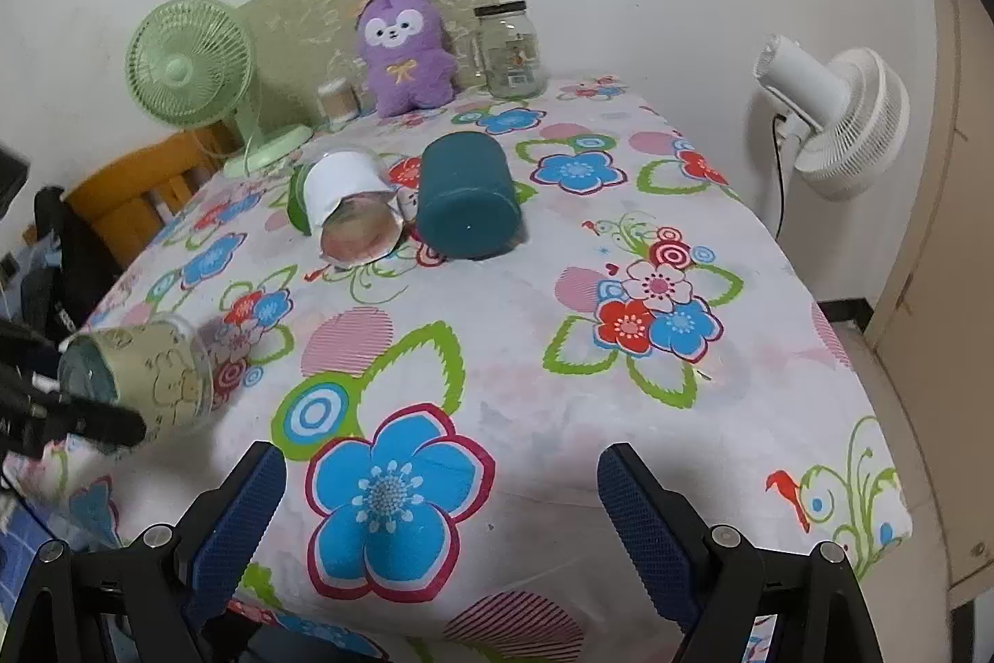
If the dark teal cylinder at (469, 210) slid into the green fan, which way would the green fan get knocked from the camera's view, right or left?
A: left B: right
A
When the wrist drifts left in the image from above the green fan, is it going away from or toward the dark teal cylinder at (469, 210)?
A: away from B: toward
A
Rotate this image 180 degrees: would the dark teal cylinder at (469, 210) then appear higher than the purple plush?
A: yes B: no
A
Which would need the smaller protective sleeve, the purple plush or the dark teal cylinder at (469, 210)?
A: the dark teal cylinder B: the purple plush
A
With one ping from a sonar on the camera, would it pick up the echo off the dark teal cylinder at (469, 210) before the one off the green fan?
A: no B: yes
B
Which of the green fan or the dark teal cylinder at (469, 210) would a wiper moving downward from the image's top border reach sooner?
A: the green fan B: the dark teal cylinder
A
